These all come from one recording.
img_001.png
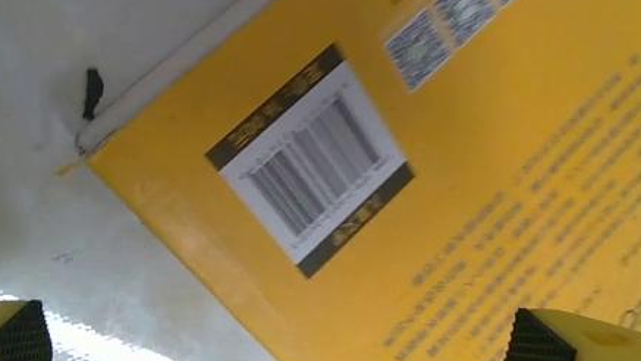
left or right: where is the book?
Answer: Right.
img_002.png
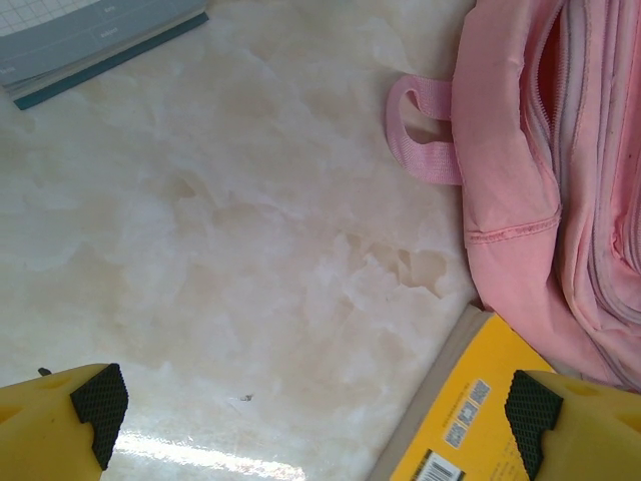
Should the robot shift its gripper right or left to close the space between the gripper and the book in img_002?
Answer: Left.
